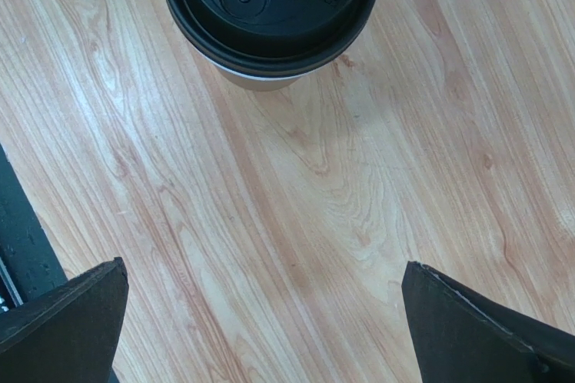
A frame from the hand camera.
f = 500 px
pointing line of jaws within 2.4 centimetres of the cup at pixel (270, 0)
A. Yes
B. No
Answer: B
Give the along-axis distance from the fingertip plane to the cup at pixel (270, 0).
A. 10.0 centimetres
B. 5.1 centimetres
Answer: A
